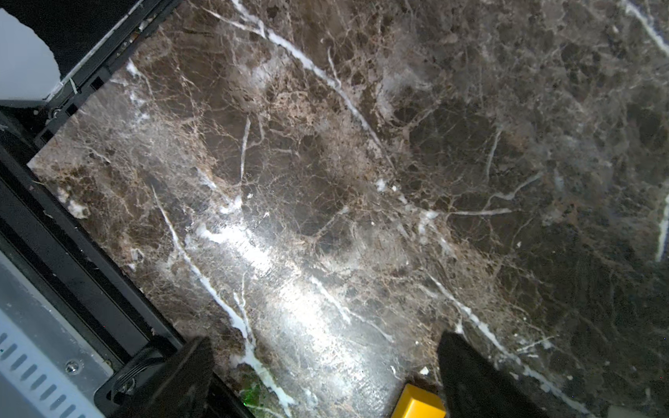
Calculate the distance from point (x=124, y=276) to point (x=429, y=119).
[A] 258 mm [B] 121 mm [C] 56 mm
[A]

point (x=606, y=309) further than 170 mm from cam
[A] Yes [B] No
[A]

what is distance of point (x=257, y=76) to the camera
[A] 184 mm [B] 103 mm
[A]

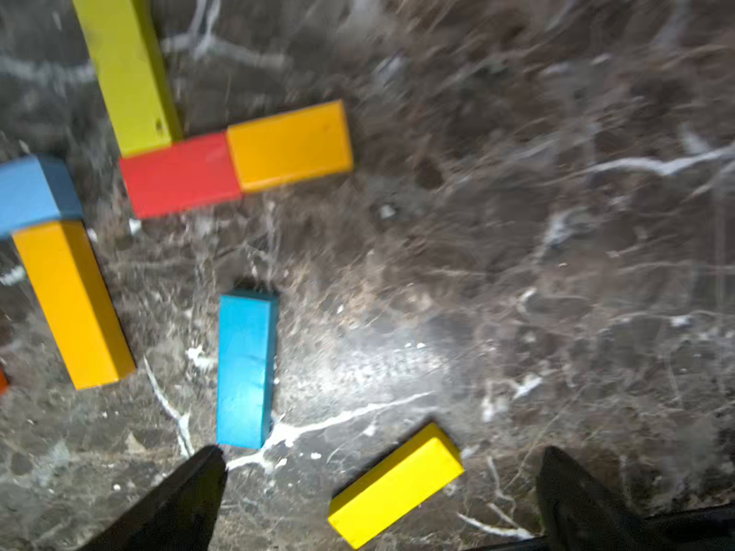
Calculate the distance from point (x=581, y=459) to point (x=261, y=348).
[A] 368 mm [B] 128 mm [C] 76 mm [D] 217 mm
[D]

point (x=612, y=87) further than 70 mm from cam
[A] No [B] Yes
[B]

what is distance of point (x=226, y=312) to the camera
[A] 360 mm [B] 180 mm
[B]

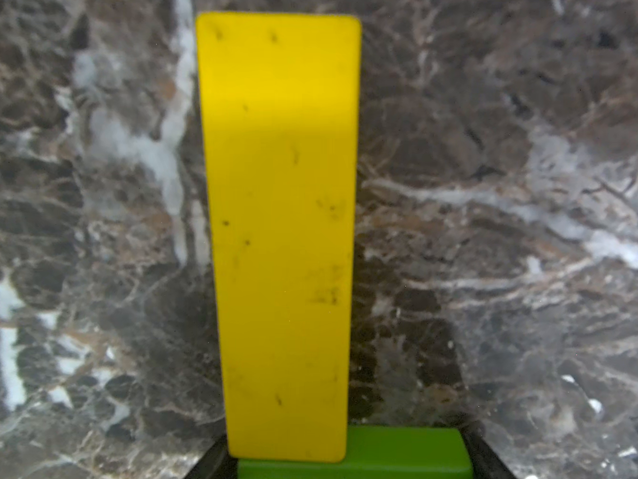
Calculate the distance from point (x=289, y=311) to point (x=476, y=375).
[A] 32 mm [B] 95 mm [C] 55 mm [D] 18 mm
[C]

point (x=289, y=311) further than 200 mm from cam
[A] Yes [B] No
[B]

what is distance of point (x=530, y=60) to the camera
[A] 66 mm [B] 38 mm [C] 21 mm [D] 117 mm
[A]

